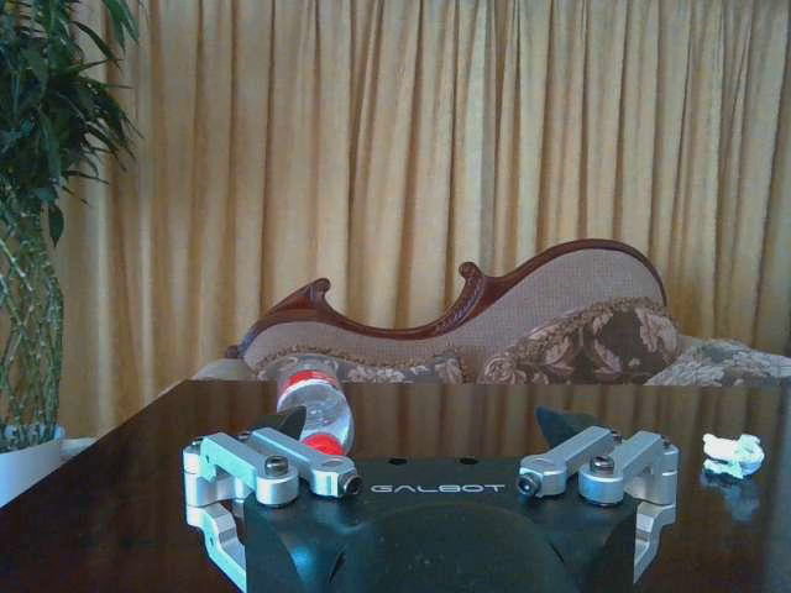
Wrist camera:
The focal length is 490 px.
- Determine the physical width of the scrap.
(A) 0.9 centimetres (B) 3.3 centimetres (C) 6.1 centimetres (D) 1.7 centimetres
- B
